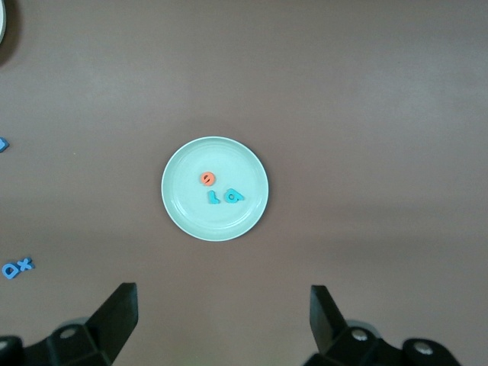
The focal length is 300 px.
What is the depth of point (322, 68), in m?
0.529
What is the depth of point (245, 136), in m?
0.552
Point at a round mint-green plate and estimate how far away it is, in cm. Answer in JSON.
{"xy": [194, 209], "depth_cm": 57.0}
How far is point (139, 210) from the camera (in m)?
0.581
